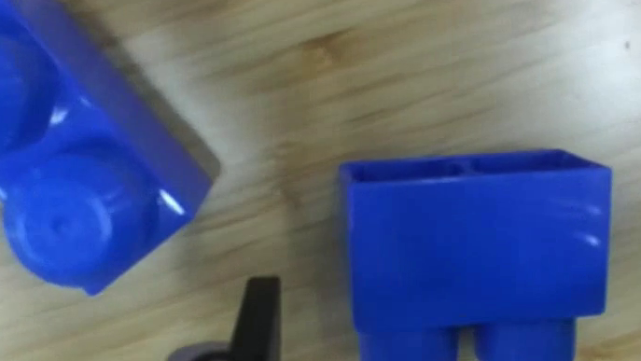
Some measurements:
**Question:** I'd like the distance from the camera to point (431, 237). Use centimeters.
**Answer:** 16 cm

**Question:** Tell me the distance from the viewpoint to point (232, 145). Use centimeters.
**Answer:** 19 cm

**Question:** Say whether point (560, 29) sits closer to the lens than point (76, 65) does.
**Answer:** no

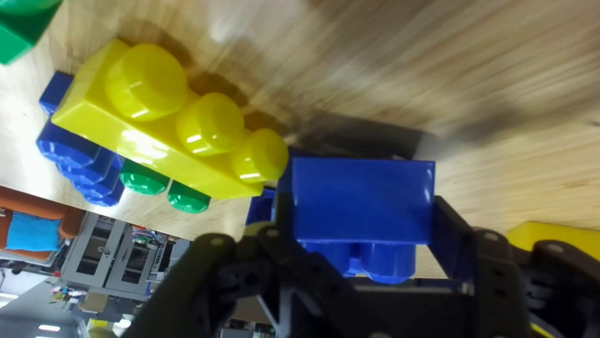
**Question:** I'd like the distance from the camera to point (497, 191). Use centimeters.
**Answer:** 20 cm

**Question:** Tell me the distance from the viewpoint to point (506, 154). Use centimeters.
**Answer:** 17 cm

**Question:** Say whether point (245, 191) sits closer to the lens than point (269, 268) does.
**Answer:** no

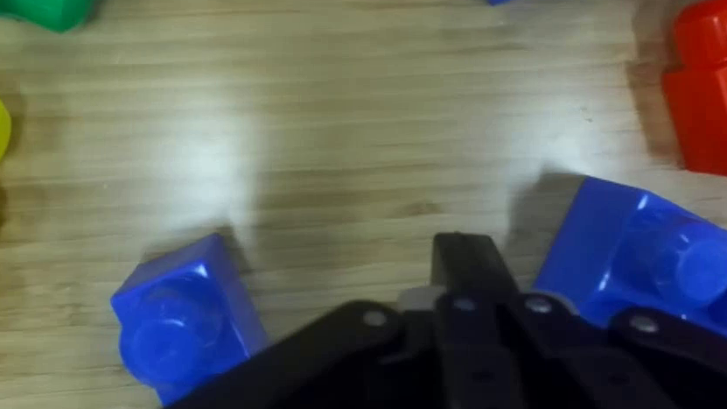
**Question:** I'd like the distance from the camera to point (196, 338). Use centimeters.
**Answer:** 17 cm

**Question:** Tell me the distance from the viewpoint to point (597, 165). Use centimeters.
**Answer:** 24 cm

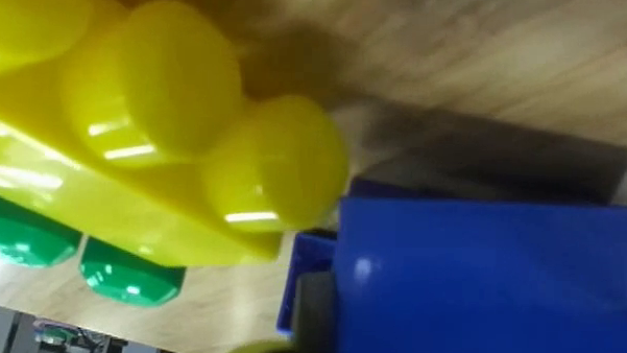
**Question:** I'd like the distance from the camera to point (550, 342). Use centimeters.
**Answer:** 15 cm

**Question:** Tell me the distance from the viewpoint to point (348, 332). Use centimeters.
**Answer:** 15 cm

